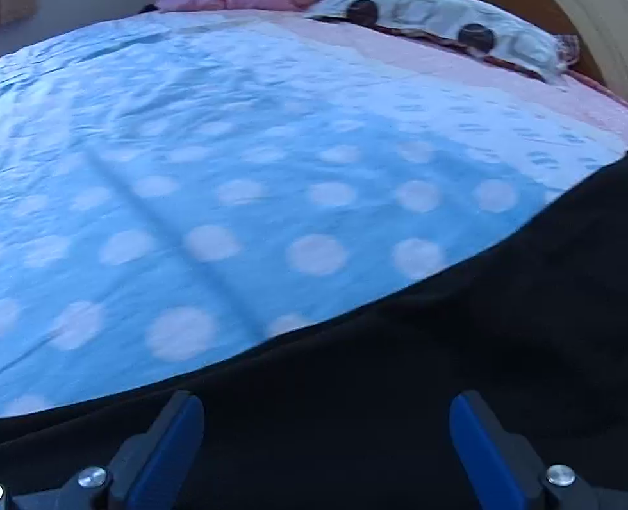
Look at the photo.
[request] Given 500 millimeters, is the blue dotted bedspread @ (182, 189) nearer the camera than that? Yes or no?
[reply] yes
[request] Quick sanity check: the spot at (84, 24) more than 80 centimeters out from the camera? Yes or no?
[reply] yes
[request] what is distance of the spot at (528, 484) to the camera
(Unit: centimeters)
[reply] 6
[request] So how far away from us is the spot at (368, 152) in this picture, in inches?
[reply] 12
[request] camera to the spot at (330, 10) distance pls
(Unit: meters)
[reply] 0.79
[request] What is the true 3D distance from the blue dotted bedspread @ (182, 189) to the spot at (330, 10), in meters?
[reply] 0.77
